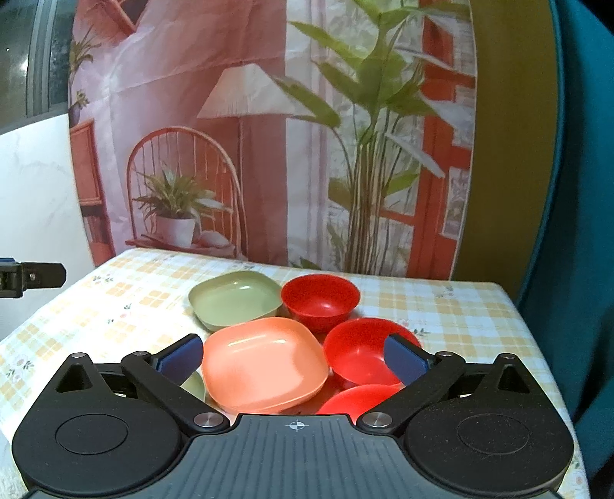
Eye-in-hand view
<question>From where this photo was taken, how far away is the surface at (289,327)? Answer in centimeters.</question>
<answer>38.4 centimetres</answer>
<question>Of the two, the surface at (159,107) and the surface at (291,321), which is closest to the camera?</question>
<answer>the surface at (291,321)</answer>
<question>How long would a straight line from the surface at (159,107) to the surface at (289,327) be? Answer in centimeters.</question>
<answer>63.2 centimetres</answer>
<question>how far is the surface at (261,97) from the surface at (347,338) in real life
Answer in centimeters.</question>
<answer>49.7 centimetres</answer>
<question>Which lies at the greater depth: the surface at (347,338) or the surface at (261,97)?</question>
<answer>the surface at (261,97)</answer>
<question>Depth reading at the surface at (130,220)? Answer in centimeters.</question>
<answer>80.3 centimetres</answer>
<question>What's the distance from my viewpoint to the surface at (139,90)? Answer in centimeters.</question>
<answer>58.8 centimetres</answer>
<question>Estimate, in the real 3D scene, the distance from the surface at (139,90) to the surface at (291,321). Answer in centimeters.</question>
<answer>72.2 centimetres</answer>
